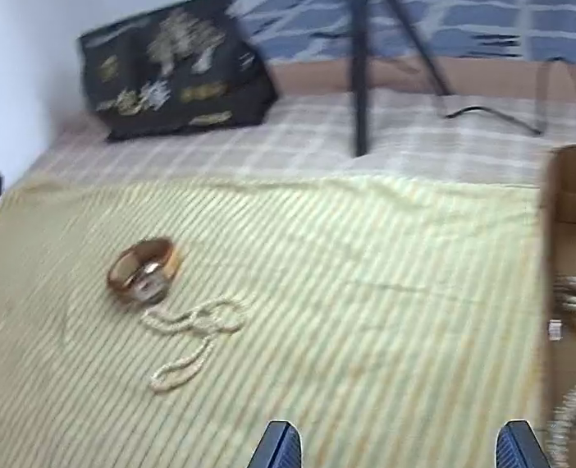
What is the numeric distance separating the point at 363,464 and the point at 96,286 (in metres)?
0.273

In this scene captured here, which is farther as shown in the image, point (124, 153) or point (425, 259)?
point (124, 153)

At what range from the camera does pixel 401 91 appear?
518 mm

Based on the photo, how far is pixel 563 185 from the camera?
29.3 cm

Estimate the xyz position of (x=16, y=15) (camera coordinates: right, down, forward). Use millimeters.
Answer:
(-401, -316, 598)

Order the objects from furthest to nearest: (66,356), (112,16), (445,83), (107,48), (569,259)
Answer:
(112,16) > (107,48) > (445,83) > (66,356) > (569,259)

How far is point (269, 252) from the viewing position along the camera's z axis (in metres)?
0.369

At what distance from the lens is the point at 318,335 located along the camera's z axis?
30.0 cm

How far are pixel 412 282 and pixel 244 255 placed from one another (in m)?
0.129

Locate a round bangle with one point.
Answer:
(144,268)

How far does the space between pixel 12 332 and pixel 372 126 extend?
15.09 inches

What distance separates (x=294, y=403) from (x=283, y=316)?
0.066 m

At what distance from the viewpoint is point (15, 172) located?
64.6cm

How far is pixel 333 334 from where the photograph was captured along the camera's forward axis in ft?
0.977

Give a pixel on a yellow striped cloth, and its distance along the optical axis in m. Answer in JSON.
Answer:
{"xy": [393, 332], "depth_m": 0.284}

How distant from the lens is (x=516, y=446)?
0.089 meters

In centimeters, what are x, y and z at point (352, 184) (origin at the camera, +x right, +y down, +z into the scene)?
(5.0, -3.9, 39.7)

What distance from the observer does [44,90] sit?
26.41 inches

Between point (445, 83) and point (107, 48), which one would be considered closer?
point (445, 83)
